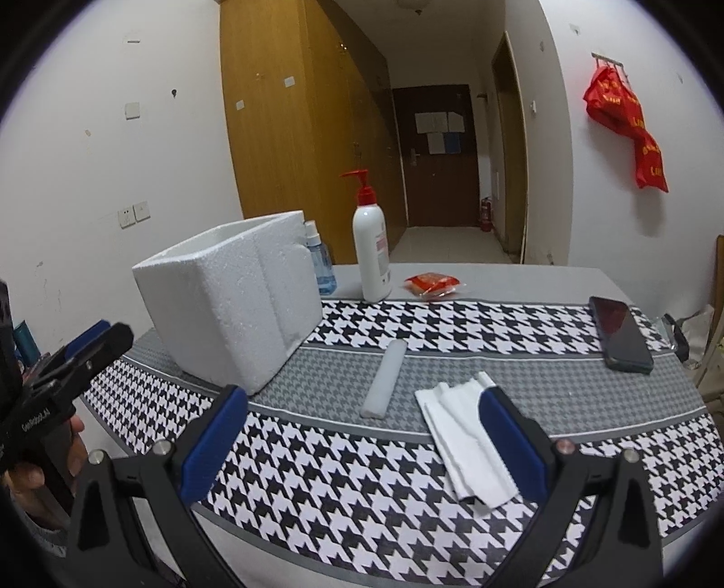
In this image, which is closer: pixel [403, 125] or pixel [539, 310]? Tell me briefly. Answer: Pixel [539, 310] is nearer.
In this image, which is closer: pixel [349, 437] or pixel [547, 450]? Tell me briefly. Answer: Pixel [547, 450] is nearer.
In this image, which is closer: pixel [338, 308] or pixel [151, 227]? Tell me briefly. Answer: Pixel [338, 308] is nearer.
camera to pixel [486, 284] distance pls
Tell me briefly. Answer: Somewhere near 433 millimeters.
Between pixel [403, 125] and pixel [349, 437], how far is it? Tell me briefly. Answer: About 3936 millimeters.
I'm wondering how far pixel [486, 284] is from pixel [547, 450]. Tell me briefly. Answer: Somewhere around 411 millimeters.
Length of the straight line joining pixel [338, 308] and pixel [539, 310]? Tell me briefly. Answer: The distance is about 308 millimeters.
